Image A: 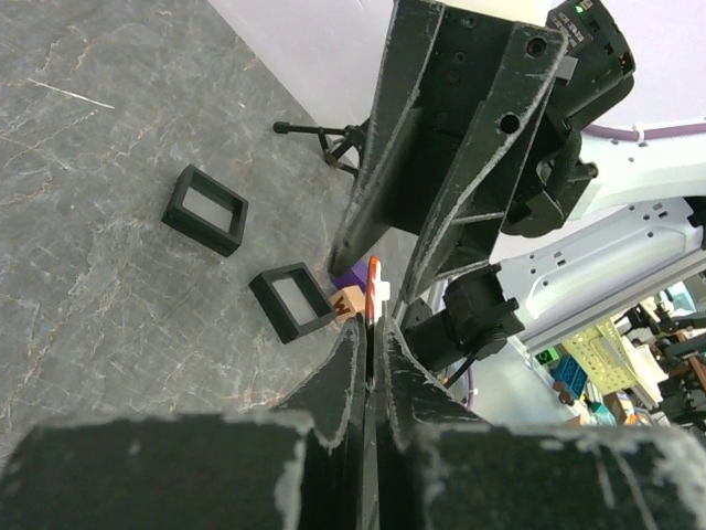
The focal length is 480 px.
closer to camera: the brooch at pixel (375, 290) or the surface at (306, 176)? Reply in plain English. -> The brooch at pixel (375, 290) is closer to the camera.
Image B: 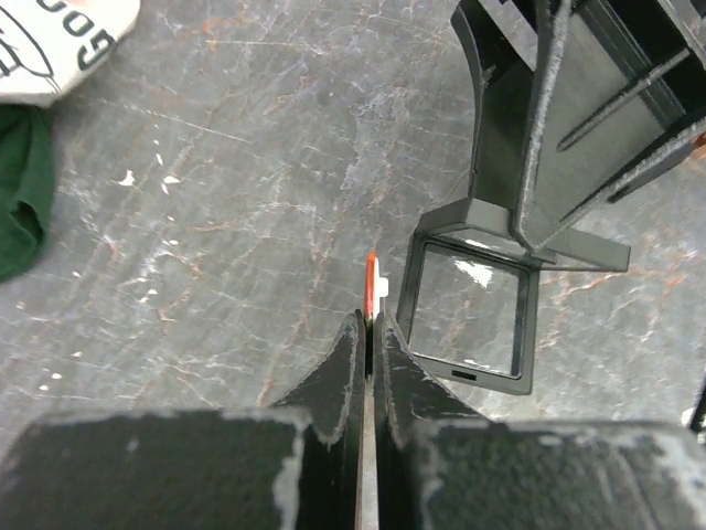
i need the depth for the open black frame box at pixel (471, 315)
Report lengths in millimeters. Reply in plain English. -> I'd estimate 276 mm.
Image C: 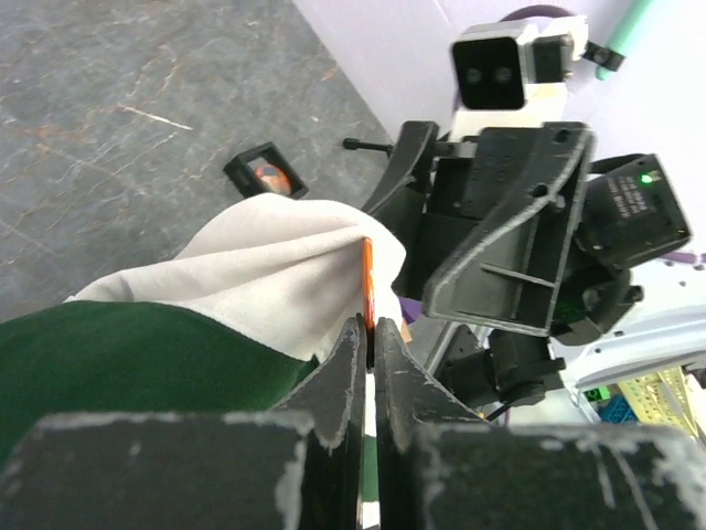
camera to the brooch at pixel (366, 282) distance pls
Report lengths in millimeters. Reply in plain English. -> Maybe 138 mm.
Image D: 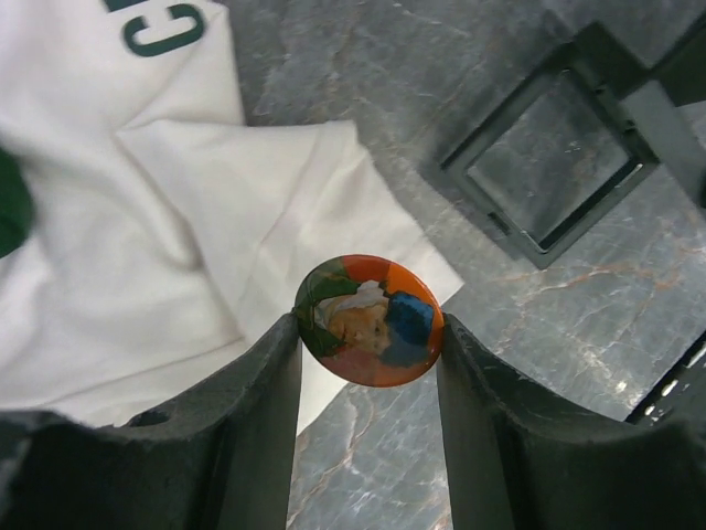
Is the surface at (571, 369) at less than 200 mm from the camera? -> No
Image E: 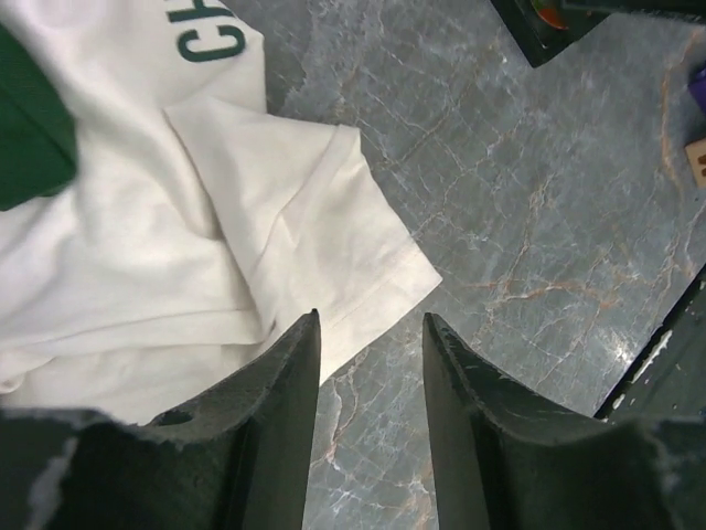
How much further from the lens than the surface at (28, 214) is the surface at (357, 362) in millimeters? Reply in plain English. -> About 53 mm further away.
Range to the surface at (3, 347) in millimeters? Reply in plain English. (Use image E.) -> It's 185 mm away.
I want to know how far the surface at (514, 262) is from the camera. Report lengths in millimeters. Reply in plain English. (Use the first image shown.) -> Its depth is about 509 mm.
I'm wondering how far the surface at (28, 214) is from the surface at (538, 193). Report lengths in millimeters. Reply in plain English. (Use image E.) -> roughly 251 mm
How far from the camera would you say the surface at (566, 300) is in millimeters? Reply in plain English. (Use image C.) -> Looks like 330 mm.
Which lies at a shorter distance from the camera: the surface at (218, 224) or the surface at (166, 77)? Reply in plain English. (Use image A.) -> That's the surface at (218, 224).
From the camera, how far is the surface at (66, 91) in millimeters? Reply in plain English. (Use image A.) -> Around 431 mm.
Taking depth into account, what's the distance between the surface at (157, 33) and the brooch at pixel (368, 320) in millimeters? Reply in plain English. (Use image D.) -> They're about 134 mm apart.
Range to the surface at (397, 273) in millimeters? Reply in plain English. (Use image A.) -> It's 691 mm away.
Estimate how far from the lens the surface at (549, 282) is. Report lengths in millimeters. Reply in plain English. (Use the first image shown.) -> Somewhere near 482 mm.
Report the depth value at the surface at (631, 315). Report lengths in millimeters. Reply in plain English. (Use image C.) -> Maybe 370 mm.
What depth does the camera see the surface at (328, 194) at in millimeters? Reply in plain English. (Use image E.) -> I'd estimate 233 mm.
